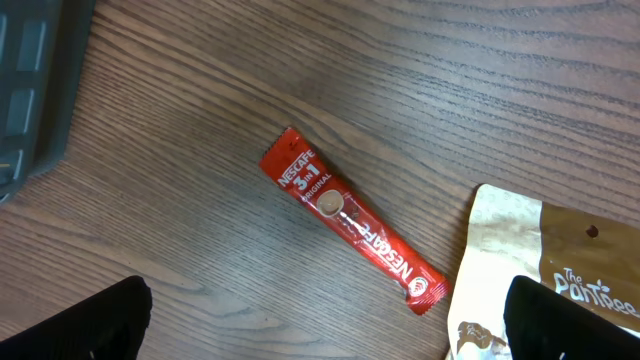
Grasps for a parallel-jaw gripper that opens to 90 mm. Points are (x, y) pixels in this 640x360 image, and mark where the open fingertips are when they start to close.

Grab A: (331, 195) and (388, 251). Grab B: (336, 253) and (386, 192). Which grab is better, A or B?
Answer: B

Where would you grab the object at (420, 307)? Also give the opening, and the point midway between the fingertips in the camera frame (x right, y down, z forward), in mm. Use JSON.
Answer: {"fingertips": [[328, 258], [399, 190]], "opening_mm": 70, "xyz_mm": [28, 31, 223]}

